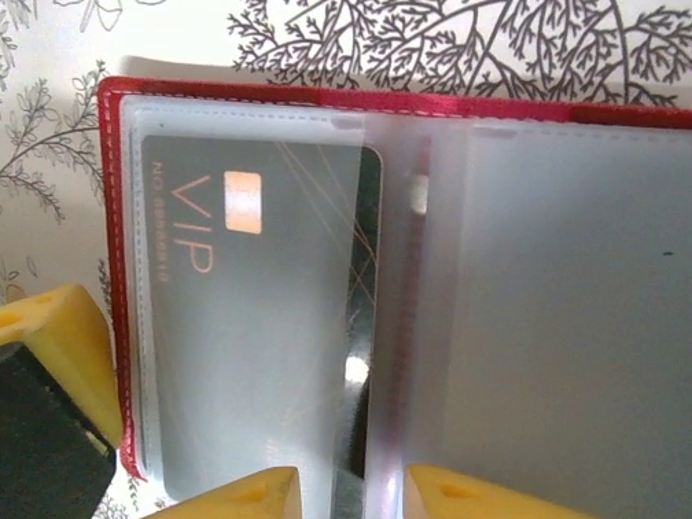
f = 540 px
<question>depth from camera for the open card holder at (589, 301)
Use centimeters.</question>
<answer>Somewhere near 7.8 centimeters.</answer>
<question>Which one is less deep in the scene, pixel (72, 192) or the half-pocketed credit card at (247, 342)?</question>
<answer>Pretty sure it's the half-pocketed credit card at (247, 342).</answer>
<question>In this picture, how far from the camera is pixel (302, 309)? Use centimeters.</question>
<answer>10.5 centimeters.</answer>
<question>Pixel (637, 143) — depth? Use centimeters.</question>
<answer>Close to 7.2 centimeters.</answer>
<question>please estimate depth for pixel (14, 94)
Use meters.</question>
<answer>It's 0.154 meters away.</answer>
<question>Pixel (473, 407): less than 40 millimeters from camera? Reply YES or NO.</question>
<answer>NO</answer>
